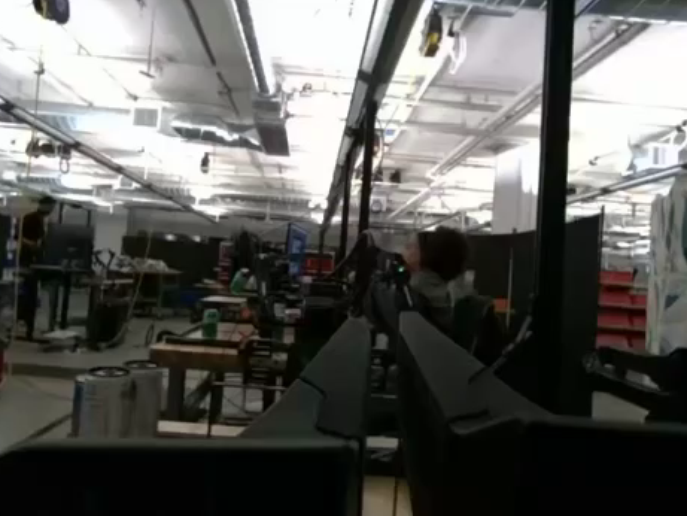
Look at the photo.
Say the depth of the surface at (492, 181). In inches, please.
207.6 in

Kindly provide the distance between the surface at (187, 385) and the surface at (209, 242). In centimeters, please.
341.4 cm

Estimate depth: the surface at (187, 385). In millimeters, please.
2124 mm

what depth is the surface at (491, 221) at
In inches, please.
207.6 in

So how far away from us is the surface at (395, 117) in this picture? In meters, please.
4.670 m

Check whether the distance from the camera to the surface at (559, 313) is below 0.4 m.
No

